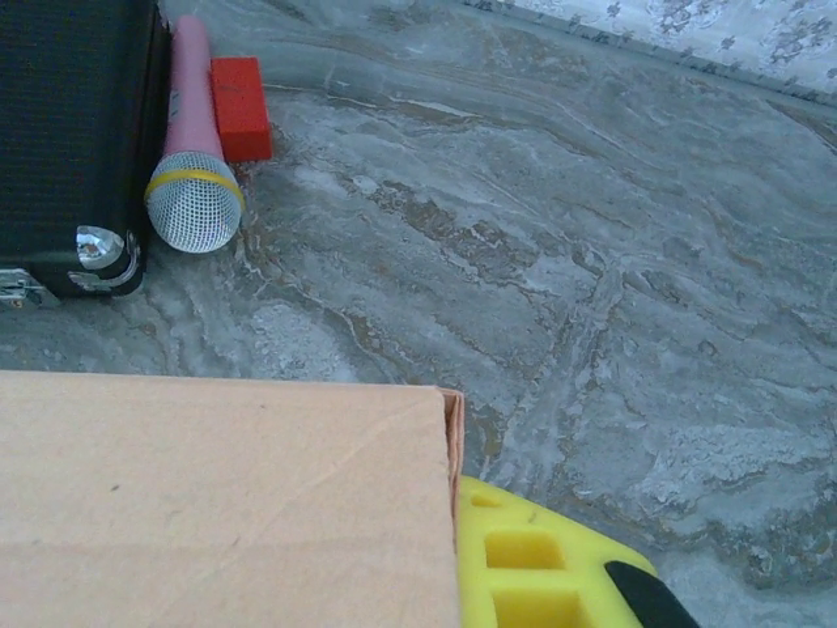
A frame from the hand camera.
up/down move to align with the red block seen at 242,121 (tool frame):
4.6 centimetres up.
up/down move to align with the pink microphone seen at 192,192 (tool frame):
1.6 centimetres up.
up/down move to align with the box seen at 166,500 (tool frame):
2.9 centimetres up.
the red block seen at 242,121 lateral side:
Left.
measured depth of the red block seen at 242,121:
31.4 centimetres.
